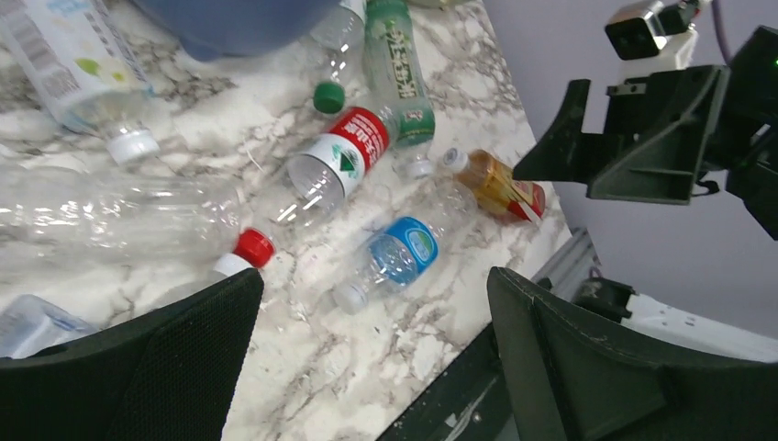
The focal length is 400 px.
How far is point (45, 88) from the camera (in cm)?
24.9
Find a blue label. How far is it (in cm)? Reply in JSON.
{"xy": [409, 230], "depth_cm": 41.7}
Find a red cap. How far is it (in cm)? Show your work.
Location: (255, 248)
Endpoints: (239, 238), (270, 258)
Apparent size = √((270 - 239)² + (258 - 238)²) = 37 px
Physical size ≈ 2.9 cm
Depth = focal length × physical size / apparent size = 400 × 2.9 / 37 = 31.4 cm
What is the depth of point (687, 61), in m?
0.34
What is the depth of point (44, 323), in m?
0.24
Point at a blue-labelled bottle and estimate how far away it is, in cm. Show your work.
Location: (401, 252)
Endpoints: (386, 228), (424, 270)
Apparent size = √((424 - 386)² + (270 - 228)²) = 57 px
Physical size ≈ 5.9 cm
Depth = focal length × physical size / apparent size = 400 × 5.9 / 57 = 41.4 cm
